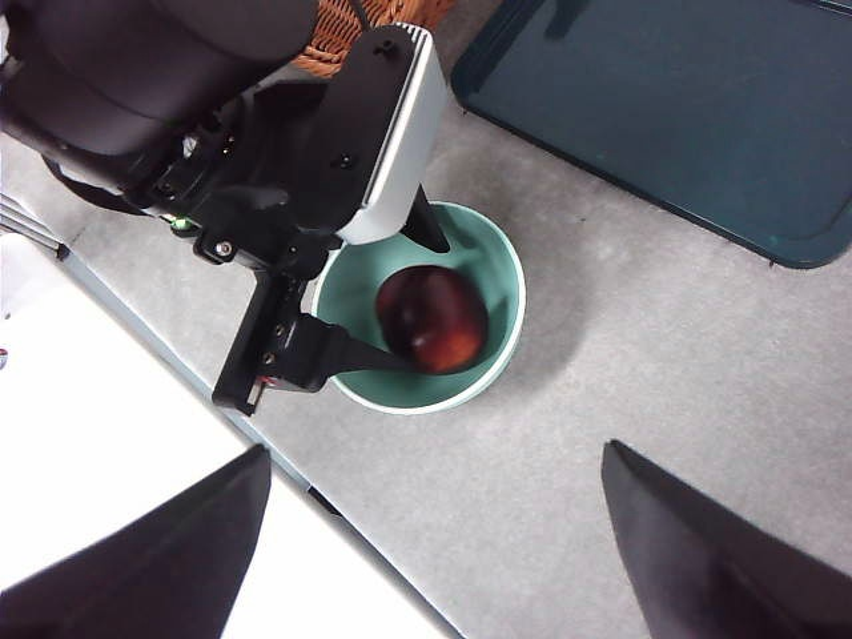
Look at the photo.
Distance the end effector must still advance to come level with the plum (cm)? Answer in JSON.
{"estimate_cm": 17.5}
distance left right from fingers to the bowl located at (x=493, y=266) (cm)? Answer in JSON. Use signs: + is right.
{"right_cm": 3.2}
Fingertips to the tray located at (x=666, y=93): how far (cm)? Answer in JSON.
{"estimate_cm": 32.7}
